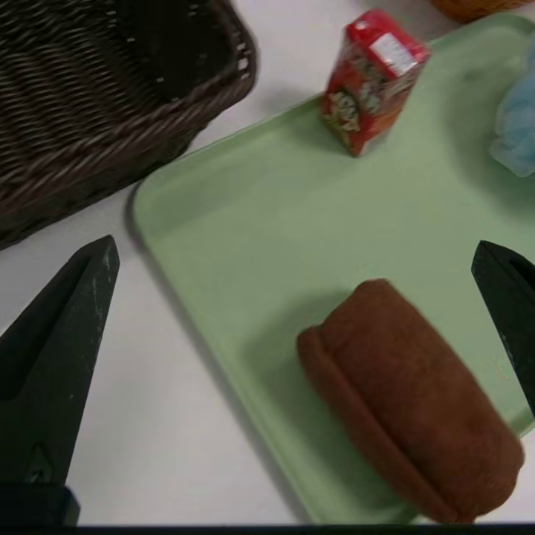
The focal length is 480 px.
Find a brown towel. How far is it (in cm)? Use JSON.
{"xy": [414, 402], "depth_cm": 23.8}
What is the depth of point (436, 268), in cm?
33.4
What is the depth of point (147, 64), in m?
0.353
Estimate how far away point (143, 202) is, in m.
0.329
